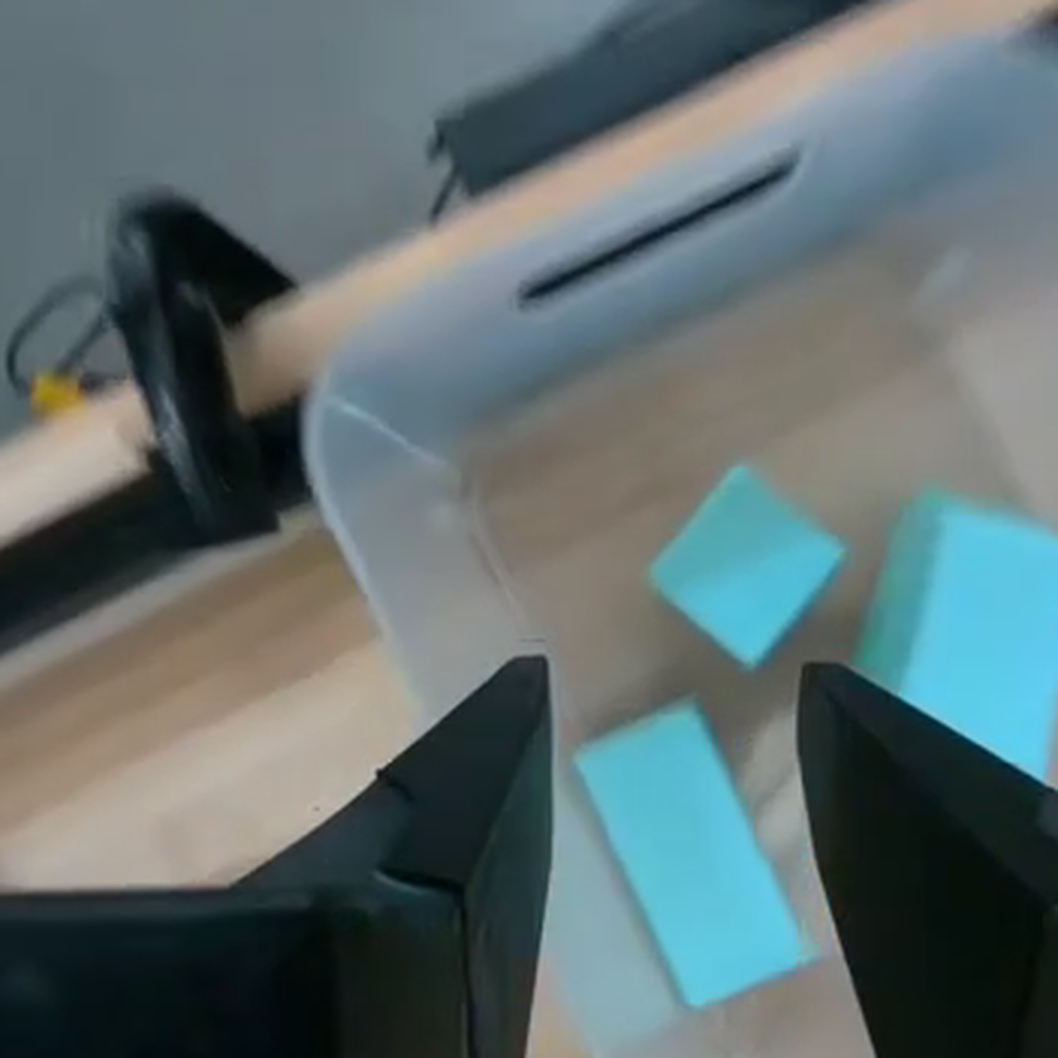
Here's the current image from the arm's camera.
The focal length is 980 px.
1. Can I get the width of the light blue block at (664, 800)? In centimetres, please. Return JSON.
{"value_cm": 3}
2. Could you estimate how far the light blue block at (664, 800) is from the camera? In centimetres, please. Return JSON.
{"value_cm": 21}
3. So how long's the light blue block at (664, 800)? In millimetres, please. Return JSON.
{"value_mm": 62}
